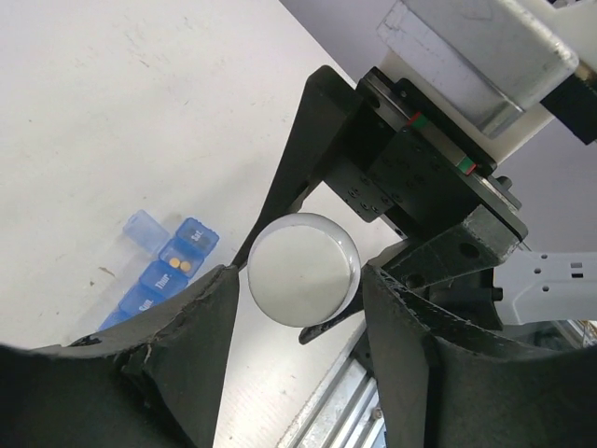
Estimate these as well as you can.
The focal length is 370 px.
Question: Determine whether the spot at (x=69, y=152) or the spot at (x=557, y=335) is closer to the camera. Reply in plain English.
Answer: The spot at (x=69, y=152) is nearer.

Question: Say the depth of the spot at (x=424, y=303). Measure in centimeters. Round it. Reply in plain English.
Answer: Roughly 10 centimetres.

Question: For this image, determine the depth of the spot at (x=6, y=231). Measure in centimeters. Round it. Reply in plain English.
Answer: I'd say 32 centimetres.

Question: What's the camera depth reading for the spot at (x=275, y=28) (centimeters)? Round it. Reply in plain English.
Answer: Estimated at 58 centimetres.

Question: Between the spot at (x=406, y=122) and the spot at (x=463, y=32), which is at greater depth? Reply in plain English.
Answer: Looks like the spot at (x=406, y=122).

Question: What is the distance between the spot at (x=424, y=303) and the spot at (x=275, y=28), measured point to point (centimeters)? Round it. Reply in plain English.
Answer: It comes to 59 centimetres.

